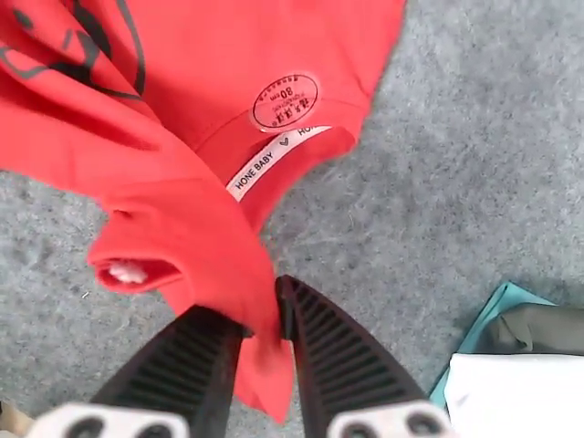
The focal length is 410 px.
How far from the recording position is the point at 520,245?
0.260 metres

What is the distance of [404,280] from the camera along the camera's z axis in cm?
25.4

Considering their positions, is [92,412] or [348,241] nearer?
[92,412]

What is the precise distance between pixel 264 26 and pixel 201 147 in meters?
0.066

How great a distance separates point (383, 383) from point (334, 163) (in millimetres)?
156

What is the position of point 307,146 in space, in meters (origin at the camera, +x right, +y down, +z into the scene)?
(0.004, -0.038, 0.214)

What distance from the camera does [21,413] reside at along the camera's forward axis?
0.237m

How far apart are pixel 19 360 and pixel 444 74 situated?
0.284 m

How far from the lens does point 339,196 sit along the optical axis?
23.4 centimetres

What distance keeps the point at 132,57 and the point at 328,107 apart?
9.7cm

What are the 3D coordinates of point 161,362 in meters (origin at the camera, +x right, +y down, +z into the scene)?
(-0.030, 0.032, 0.091)

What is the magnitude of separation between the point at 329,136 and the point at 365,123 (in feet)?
0.081

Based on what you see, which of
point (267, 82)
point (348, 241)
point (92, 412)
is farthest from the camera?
point (348, 241)

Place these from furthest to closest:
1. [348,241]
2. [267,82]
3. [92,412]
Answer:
[348,241] → [267,82] → [92,412]

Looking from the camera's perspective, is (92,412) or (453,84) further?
(453,84)

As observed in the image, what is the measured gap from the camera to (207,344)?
10.2 cm

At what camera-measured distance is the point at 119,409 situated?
0.250 ft

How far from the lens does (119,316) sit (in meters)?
0.232

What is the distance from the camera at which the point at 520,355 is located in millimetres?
227

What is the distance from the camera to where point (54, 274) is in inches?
8.67

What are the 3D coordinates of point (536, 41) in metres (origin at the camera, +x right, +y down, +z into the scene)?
(0.131, -0.099, 0.229)

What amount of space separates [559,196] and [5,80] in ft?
0.958

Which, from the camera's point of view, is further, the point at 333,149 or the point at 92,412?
the point at 333,149
